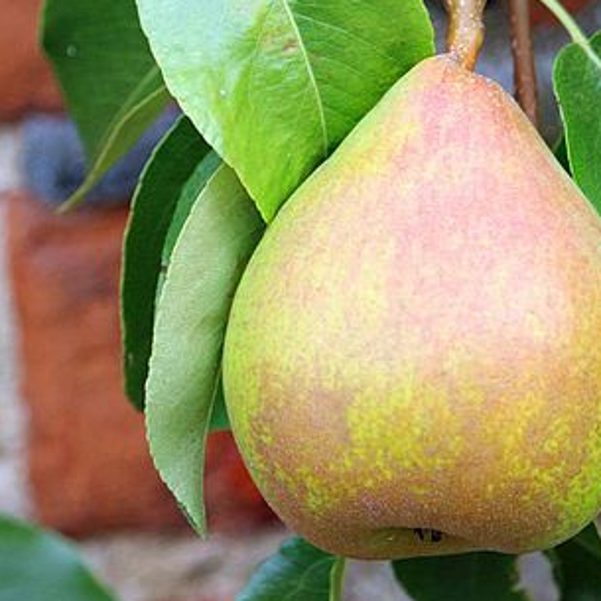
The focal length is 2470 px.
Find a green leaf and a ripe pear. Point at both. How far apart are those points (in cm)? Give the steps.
Green leaf: pixel (280, 18), depth ≈ 47.2 cm
Ripe pear: pixel (440, 337), depth ≈ 43.7 cm
Offset in the image plane ≈ 6.8 cm
Depth offset = 47.2 - 43.7 = 3.5 cm
Total distance = sqrt(offset in the image plane^2 + depth offset^2) = sqrt(6.8^2 + 3.5^2) = 7.6 cm
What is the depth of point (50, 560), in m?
0.681
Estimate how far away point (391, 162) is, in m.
0.457
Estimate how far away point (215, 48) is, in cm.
46.3
